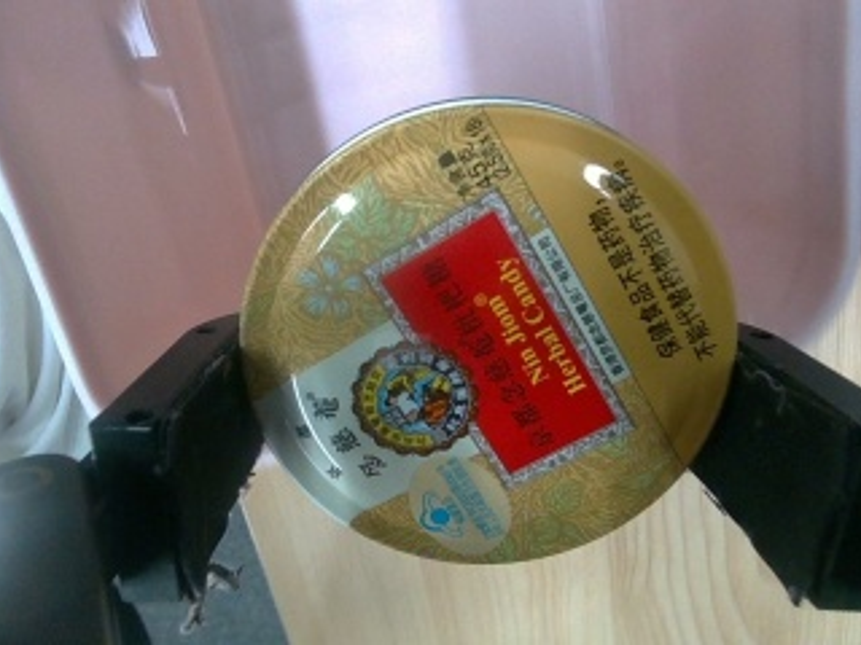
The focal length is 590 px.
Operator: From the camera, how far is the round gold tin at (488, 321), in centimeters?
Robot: 8.0 centimeters
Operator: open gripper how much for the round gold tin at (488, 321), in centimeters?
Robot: 6.7 centimeters
